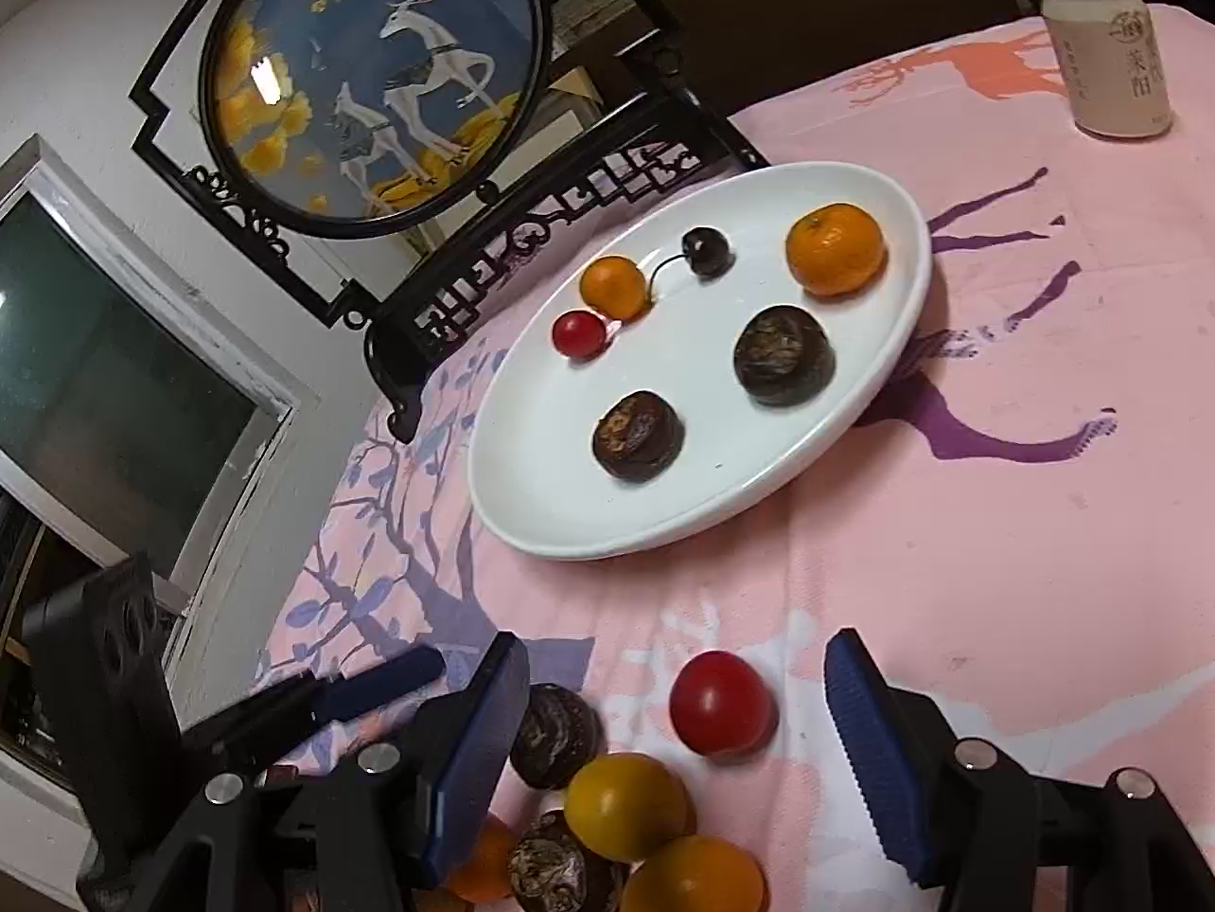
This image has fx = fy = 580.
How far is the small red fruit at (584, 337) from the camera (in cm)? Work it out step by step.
Real size ≈ 3.5 cm
Opposite edges: (553, 322), (606, 348)
Size in the image = √((606 − 553)² + (348 − 322)²) = 59 px
Depth = focal length × real size / size in the image = 580 × 3.5 / 59 = 34.4 cm
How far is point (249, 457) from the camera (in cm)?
111.6
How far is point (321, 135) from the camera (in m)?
0.337
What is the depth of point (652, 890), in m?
0.127
